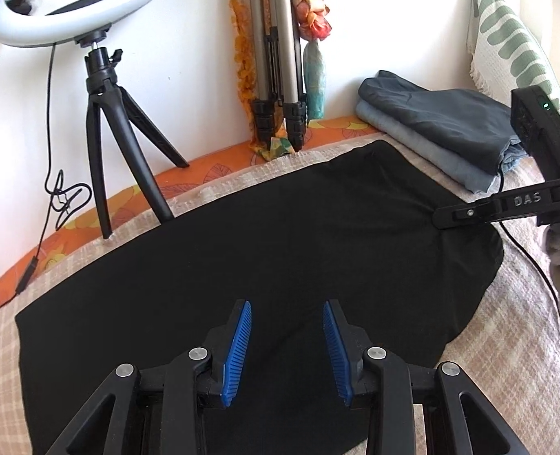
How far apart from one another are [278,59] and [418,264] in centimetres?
25.5

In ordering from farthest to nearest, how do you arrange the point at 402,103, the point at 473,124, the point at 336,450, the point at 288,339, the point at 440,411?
the point at 402,103, the point at 473,124, the point at 288,339, the point at 336,450, the point at 440,411

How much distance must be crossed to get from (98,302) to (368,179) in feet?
0.934

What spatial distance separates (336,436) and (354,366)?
70mm

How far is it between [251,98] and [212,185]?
130mm

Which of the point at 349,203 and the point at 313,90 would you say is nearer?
the point at 349,203

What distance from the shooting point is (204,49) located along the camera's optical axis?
243 millimetres

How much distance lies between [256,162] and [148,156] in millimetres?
153

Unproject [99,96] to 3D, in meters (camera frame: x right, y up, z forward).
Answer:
(-0.164, 0.122, 0.161)

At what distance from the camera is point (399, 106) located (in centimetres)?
30.8

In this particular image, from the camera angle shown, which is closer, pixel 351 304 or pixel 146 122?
pixel 351 304

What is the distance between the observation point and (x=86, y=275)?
0.190 metres

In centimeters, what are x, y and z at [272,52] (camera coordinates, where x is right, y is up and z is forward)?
(-1.1, 20.6, 24.3)

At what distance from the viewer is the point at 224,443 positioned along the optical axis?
0.098 metres

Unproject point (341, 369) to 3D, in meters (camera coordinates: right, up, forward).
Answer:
(0.021, -0.049, 0.075)

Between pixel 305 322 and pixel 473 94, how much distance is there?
0.498 meters

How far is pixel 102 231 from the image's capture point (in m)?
0.227

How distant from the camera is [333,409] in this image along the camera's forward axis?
10.8 cm

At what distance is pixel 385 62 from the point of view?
0.365 m

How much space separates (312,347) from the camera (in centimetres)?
13.9

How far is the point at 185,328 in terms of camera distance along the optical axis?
0.518 ft

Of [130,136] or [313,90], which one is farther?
[313,90]

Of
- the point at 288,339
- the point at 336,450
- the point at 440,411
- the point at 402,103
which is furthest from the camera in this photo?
the point at 402,103
